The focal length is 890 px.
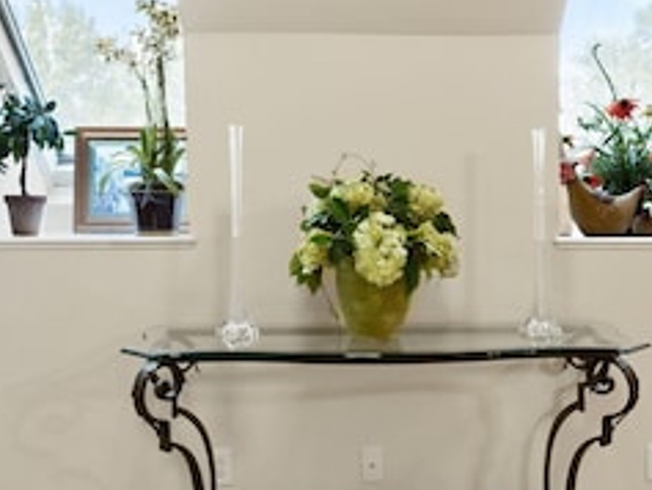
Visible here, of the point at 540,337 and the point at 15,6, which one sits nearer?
the point at 540,337

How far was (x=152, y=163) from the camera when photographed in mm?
2772

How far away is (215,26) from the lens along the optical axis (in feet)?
8.63

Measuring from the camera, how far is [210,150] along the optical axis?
2.67m

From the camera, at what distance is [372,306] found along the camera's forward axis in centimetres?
234

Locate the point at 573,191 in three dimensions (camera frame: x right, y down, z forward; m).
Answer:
(0.78, -0.17, 2.73)

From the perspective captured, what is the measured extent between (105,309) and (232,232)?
1.54 feet

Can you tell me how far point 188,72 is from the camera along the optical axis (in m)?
2.66

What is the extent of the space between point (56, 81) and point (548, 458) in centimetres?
199

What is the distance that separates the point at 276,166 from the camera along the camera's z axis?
2.66m

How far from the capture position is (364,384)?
2.68m

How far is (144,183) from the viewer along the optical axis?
277cm

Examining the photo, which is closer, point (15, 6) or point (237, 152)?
point (237, 152)

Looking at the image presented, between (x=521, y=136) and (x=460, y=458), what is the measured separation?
99cm

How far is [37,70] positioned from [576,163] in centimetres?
181

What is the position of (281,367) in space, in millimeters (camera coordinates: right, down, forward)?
(-125, 363, 2665)

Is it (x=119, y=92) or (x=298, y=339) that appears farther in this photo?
(x=119, y=92)

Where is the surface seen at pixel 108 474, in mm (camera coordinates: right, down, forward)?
(-637, 678, 2690)

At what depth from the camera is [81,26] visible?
2944 mm

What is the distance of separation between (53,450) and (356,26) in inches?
60.5

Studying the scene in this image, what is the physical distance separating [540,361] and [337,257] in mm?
753
